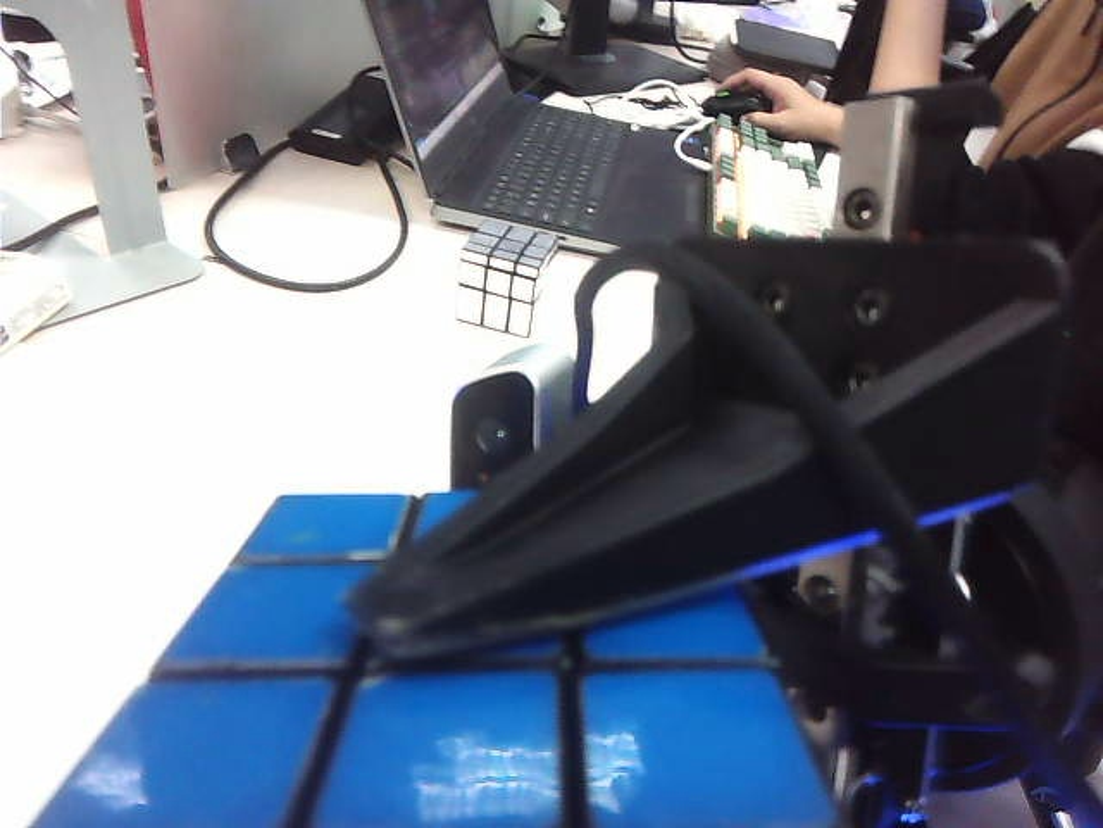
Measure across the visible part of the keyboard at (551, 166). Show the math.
Actual size ~ 10.9 cm
Edges: (509, 152), (607, 185)
Size in the image = sqrt((607 - 509)**2 + (185 - 152)**2) = 103 px
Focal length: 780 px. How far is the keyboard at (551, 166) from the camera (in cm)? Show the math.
Depth = focal length * actual size / size in the image = 780 * 10.9 / 103 = 82.5 cm
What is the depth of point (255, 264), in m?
0.591
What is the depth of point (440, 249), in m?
0.659
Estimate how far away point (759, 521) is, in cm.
8.5
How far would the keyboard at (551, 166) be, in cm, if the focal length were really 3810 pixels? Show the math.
Depth = focal length * actual size / size in the image = 3810 * 10.9 / 103 = 403.2 cm
